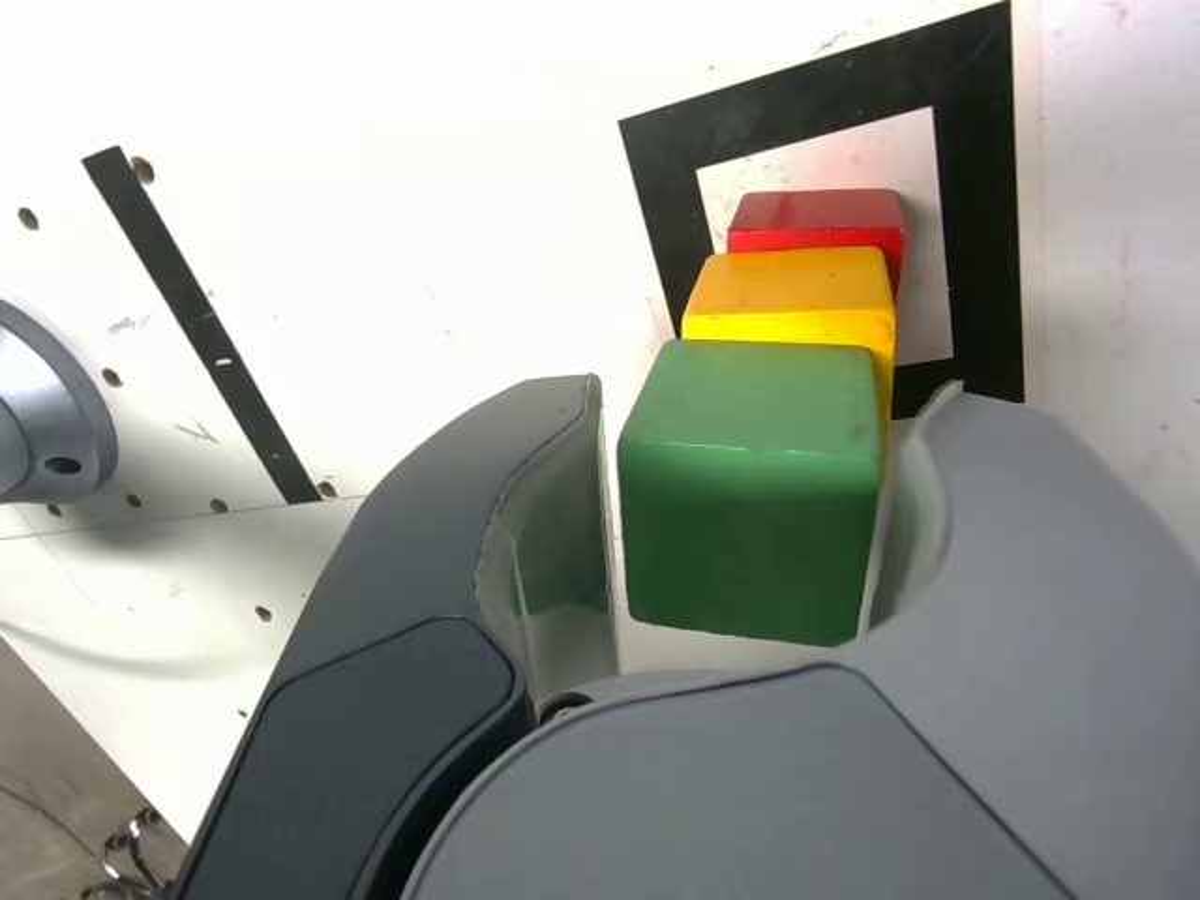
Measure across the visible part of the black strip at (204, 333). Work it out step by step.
True size: about 14.9 cm
Endpoints: (99, 152), (301, 501)
Apparent size = sqrt((301 - 99)^2 + (501 - 152)^2) = 403 px
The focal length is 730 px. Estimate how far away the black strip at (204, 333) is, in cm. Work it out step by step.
Distance from the camera = focal length * true size / apparent size = 730 * 14.9 / 403 = 27.0 cm
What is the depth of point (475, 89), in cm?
20.9
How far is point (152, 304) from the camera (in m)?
0.28
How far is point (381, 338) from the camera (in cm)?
26.2
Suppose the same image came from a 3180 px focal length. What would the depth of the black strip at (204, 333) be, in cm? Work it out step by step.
Distance from the camera = focal length * true size / apparent size = 3180 * 14.9 / 403 = 117.6 cm
